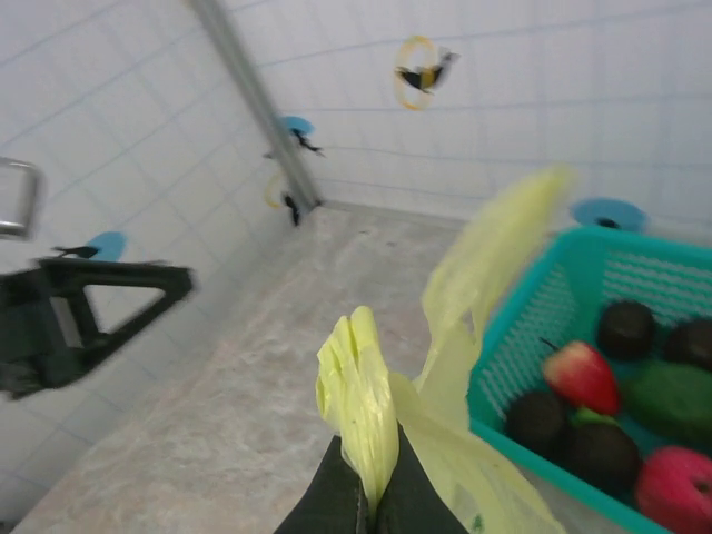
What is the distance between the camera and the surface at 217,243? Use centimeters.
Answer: 80.9 cm
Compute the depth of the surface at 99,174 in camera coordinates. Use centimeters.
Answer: 63.5 cm
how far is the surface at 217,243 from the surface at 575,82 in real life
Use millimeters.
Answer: 624 mm
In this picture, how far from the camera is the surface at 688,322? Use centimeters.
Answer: 40.3 cm
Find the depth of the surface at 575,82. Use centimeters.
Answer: 47.2 cm
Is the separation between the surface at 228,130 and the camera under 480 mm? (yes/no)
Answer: no
